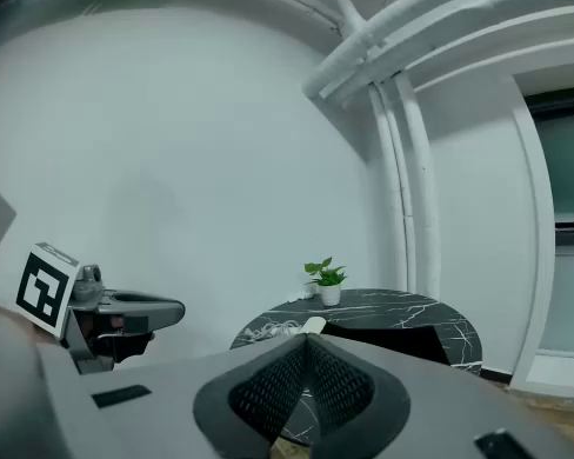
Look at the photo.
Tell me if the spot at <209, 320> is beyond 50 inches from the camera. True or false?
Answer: false
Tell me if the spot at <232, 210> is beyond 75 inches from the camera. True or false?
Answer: false
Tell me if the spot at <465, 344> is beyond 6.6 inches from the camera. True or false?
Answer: true
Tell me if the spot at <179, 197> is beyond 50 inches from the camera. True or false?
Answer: false
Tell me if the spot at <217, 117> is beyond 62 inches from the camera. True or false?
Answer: false
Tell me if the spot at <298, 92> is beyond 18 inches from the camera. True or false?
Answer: true
